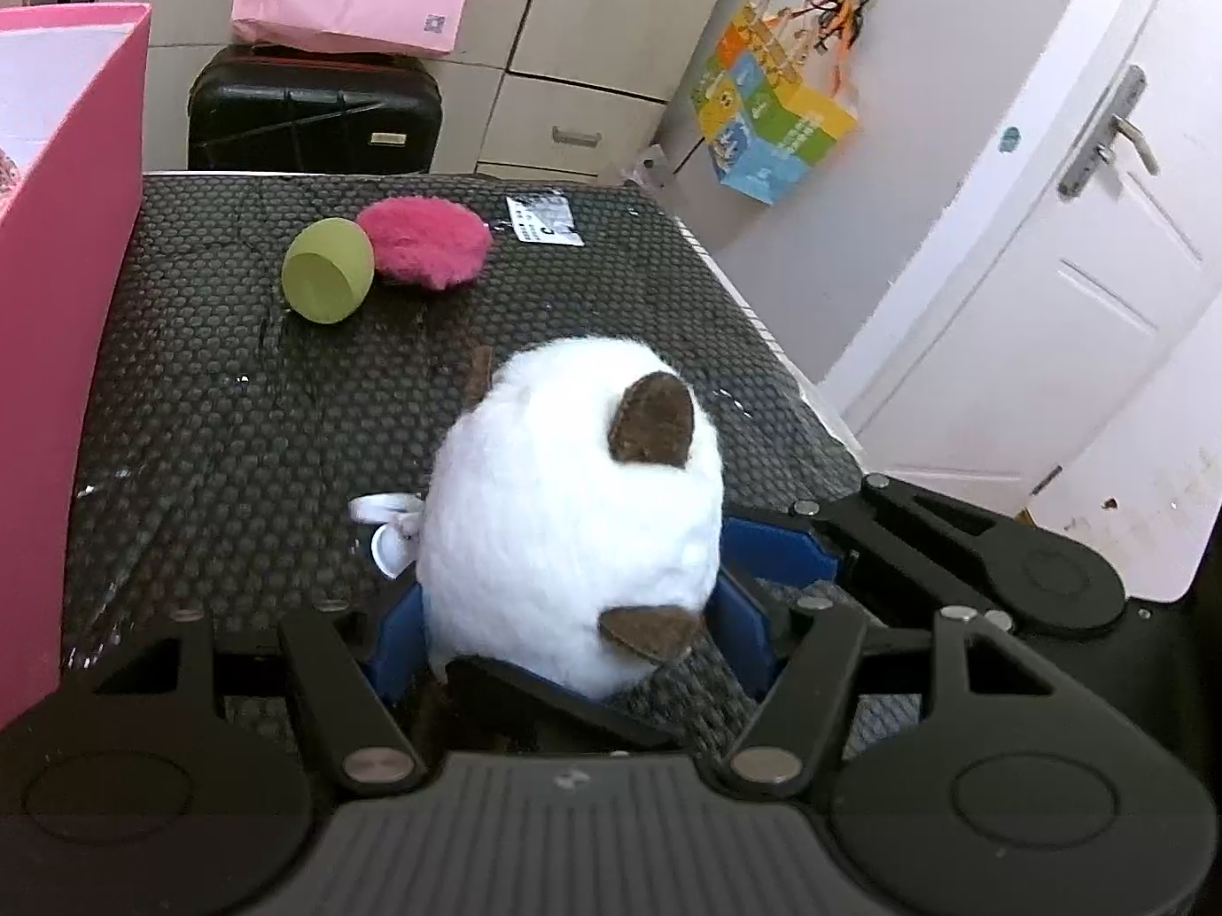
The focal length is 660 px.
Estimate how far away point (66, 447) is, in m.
0.170
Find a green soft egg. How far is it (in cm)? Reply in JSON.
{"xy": [323, 271], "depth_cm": 25.6}
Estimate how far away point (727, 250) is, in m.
1.049
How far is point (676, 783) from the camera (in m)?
0.056
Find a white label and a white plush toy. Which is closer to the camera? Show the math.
White label: at (547, 219), depth ≈ 38.3 cm
White plush toy: at (573, 518), depth ≈ 11.6 cm
Depths: 11.6 < 38.3
Closer to the camera: white plush toy
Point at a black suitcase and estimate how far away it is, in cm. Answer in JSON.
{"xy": [312, 111], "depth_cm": 74.0}
